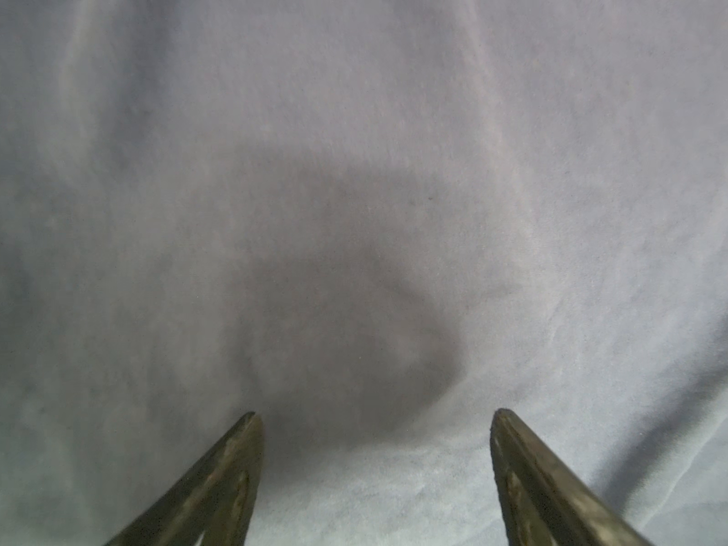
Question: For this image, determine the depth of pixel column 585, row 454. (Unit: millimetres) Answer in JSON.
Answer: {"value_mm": 133}

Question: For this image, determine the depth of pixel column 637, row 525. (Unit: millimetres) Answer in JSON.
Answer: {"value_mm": 140}

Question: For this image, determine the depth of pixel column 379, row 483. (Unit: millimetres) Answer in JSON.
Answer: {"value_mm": 125}

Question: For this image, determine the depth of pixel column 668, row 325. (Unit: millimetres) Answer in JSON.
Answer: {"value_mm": 132}

